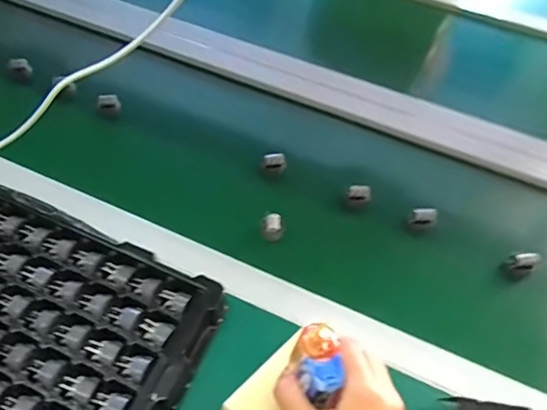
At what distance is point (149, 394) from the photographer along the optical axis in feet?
1.341

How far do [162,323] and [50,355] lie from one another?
0.102 metres

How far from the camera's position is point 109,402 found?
0.412 meters

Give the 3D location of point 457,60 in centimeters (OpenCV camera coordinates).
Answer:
(38.5, -30.5, 118.3)

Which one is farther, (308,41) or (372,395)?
(308,41)

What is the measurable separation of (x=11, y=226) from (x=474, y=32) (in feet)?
3.283

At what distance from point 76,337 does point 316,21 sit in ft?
3.187

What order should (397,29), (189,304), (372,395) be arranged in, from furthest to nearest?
1. (397,29)
2. (189,304)
3. (372,395)

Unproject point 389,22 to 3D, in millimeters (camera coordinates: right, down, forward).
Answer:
(242, -387, 1175)

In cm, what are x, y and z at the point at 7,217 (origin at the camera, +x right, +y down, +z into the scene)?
(-27.7, 1.2, 51.0)

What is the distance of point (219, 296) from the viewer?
482 millimetres

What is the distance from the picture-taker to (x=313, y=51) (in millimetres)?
1278

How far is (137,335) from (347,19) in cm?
95.3

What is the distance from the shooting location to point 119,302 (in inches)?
18.50

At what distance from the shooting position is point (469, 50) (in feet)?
3.831

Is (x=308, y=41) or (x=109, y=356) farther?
(x=308, y=41)

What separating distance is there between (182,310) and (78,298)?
0.322 ft

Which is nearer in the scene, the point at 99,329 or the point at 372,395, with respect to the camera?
the point at 372,395

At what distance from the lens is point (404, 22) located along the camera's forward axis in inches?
45.78

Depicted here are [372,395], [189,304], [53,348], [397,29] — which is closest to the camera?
[372,395]

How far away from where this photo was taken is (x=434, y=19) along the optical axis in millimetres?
1135

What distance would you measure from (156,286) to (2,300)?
5.65 inches

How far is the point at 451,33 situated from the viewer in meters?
1.148
